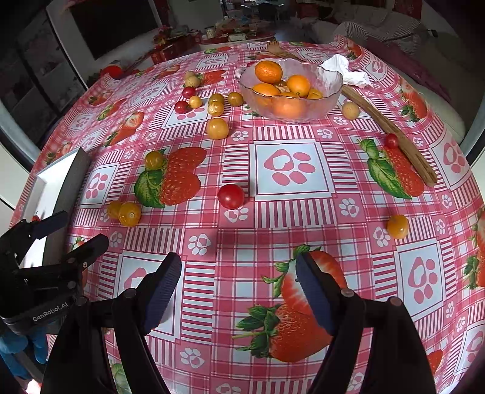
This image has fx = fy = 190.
Determine whether the crumpled tissue at pixel [346, 71] is down or up from the red cherry tomato at pixel [231, 196] in the image. -> up
If the red cherry tomato at pixel [231, 196] were picked up and set down at the crumpled tissue at pixel [346, 71], which way would it have moved across the image: left or right? -> right
Would you say the red cherry tomato at pixel [231, 196] is narrower than 9.8 mm? -> no
